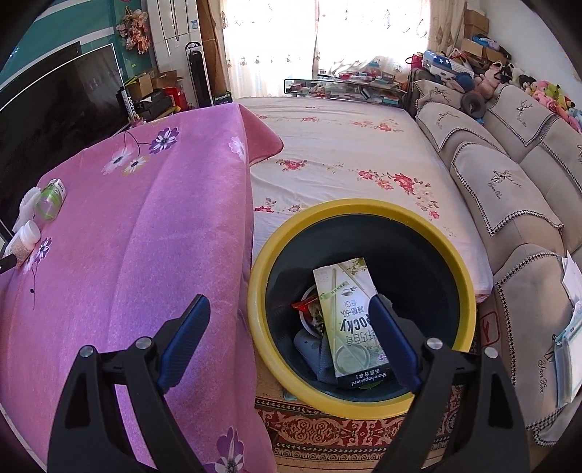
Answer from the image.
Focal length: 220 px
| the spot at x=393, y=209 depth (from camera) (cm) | 25 |
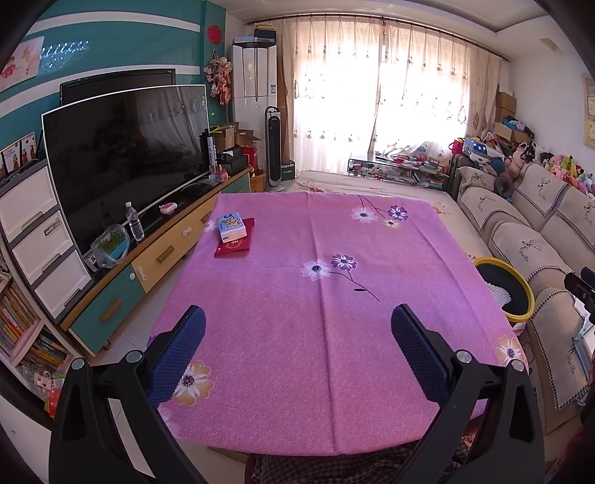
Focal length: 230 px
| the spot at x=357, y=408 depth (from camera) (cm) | 20 |
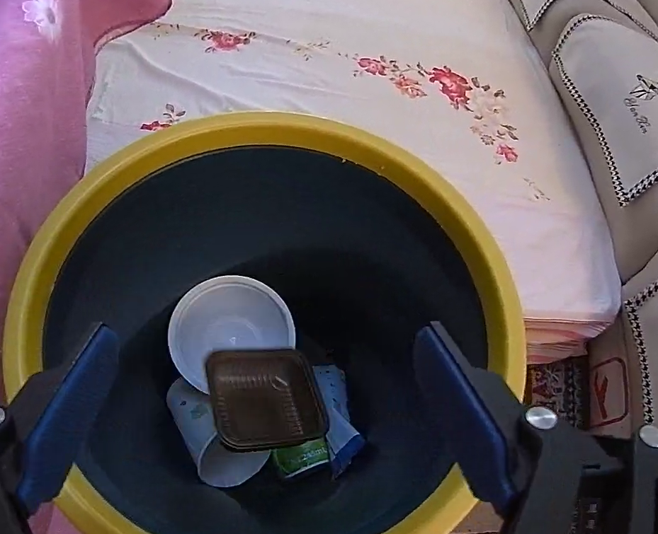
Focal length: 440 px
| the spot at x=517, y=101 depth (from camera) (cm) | 104 |
